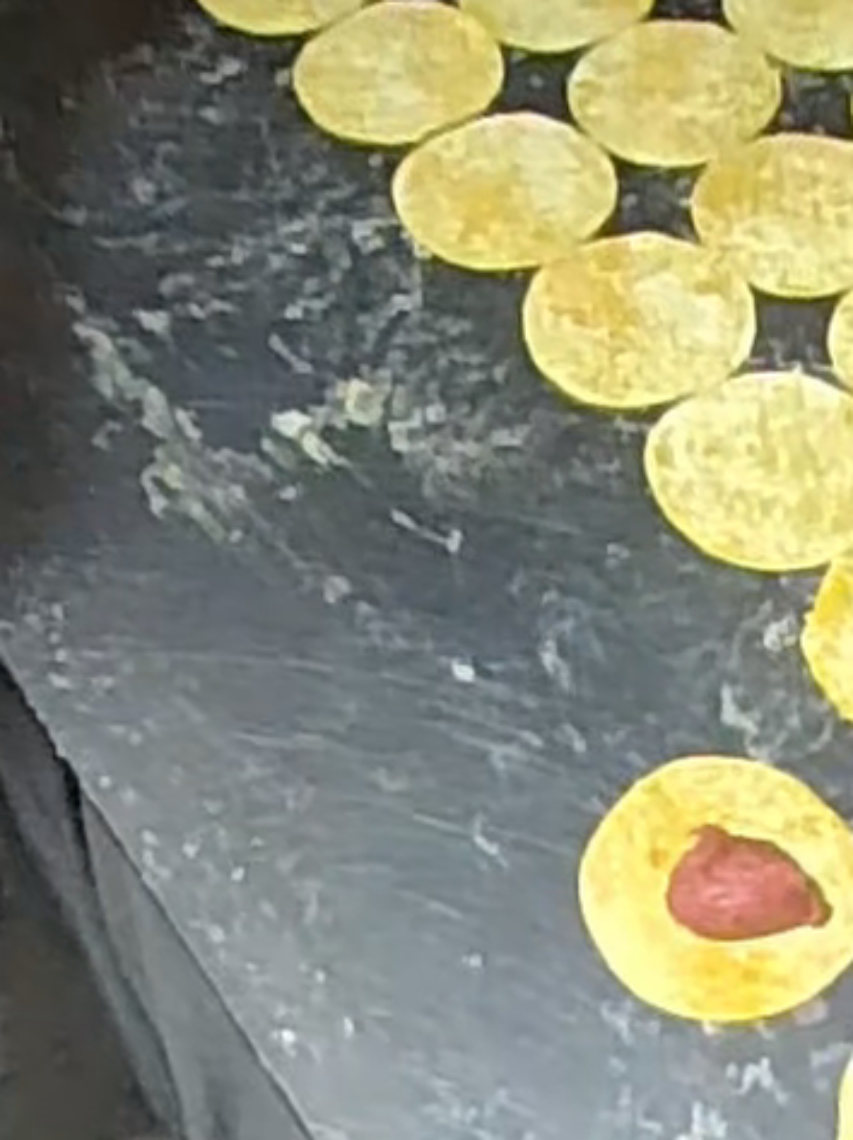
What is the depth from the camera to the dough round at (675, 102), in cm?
74.7
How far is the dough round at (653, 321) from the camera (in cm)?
67.5
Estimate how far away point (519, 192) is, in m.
0.71
